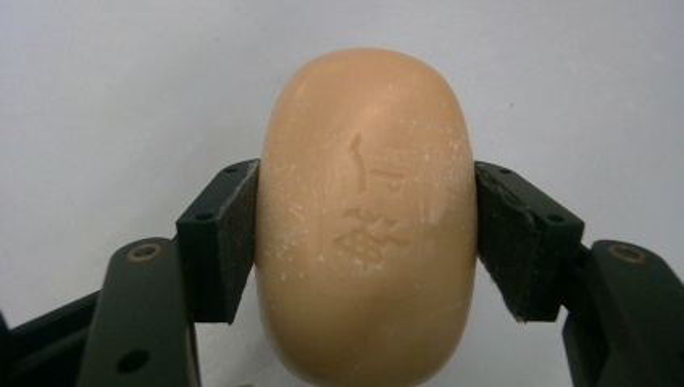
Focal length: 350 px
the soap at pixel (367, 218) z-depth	3 inches.
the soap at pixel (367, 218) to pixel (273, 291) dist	1 inch.
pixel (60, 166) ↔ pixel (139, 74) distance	2 inches.
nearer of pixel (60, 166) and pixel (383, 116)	Pixel (383, 116).
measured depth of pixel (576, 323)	3 inches.
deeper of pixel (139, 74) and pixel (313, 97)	Pixel (139, 74).
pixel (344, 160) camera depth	3 inches.
